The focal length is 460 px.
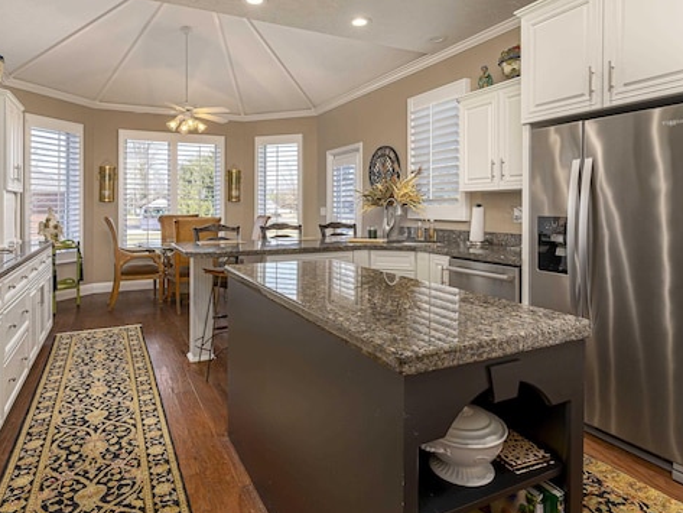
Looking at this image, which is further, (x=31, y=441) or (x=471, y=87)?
(x=471, y=87)

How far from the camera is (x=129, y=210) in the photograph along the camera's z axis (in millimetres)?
6559

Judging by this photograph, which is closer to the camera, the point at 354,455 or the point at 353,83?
the point at 354,455

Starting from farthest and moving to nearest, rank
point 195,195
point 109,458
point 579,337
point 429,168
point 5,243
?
point 195,195 > point 429,168 > point 5,243 > point 109,458 > point 579,337

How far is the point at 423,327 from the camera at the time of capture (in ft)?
3.84

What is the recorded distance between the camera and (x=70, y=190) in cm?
600

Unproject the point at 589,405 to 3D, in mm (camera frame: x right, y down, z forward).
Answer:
(1317, 787, 2539)

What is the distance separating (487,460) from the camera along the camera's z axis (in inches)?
45.8

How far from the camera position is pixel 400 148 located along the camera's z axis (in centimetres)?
518

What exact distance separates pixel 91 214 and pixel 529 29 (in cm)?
582

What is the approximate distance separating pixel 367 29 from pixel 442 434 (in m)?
3.58

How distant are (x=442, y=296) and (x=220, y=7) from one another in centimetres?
296

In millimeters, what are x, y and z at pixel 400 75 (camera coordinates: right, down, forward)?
(660, -2032, 5146)

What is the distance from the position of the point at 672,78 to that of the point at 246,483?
2665 mm

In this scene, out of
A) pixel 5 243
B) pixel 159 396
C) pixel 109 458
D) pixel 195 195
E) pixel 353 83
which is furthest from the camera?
pixel 195 195

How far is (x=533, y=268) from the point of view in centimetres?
278

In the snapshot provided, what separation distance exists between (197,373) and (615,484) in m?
2.66

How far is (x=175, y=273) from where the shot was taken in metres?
5.49

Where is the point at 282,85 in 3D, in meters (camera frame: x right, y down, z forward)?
(-0.82, -2.36, 6.27)

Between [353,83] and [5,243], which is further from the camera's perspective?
[353,83]

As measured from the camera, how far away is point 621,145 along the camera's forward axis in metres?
2.27

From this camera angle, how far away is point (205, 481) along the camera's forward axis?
6.90 feet

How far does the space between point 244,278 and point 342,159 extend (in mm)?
4602
